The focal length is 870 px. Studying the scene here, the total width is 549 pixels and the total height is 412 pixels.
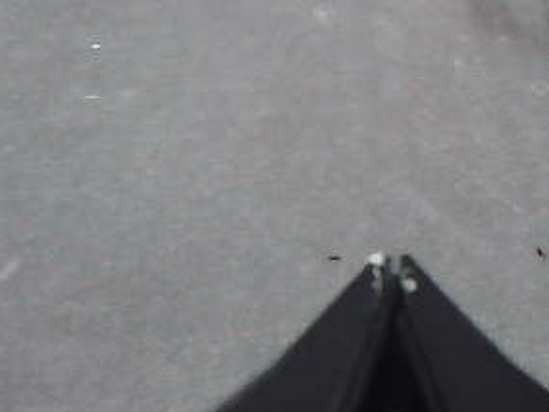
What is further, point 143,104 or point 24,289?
point 143,104

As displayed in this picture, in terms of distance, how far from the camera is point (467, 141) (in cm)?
36.0

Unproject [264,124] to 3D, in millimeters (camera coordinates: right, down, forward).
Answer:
(-4, -36, 387)

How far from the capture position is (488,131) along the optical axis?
363 mm

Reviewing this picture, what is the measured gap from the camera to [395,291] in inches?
4.63

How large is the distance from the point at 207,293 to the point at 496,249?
0.102 m

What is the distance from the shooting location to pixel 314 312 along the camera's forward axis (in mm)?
295

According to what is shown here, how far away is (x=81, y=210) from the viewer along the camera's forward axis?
1.159ft

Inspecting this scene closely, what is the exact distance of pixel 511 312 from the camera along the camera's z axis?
28.4 centimetres

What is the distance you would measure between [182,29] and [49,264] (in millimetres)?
180

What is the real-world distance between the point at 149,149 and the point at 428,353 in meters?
0.295

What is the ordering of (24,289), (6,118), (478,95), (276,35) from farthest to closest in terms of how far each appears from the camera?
(276,35), (6,118), (478,95), (24,289)

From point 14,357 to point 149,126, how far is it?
13.0 centimetres

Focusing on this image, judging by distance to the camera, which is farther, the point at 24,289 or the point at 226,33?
the point at 226,33

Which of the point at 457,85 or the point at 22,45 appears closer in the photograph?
the point at 457,85

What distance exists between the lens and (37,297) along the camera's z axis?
319mm

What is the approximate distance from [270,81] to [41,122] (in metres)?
0.104

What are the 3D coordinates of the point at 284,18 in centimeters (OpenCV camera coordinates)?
(0.4, -10.1, 46.6)

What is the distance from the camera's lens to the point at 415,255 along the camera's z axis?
0.310 m

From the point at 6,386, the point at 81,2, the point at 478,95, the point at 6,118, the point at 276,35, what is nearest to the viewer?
the point at 6,386

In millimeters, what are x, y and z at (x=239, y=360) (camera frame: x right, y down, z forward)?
(-10, 48, 284)

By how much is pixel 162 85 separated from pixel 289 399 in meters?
0.345

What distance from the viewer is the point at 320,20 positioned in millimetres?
460
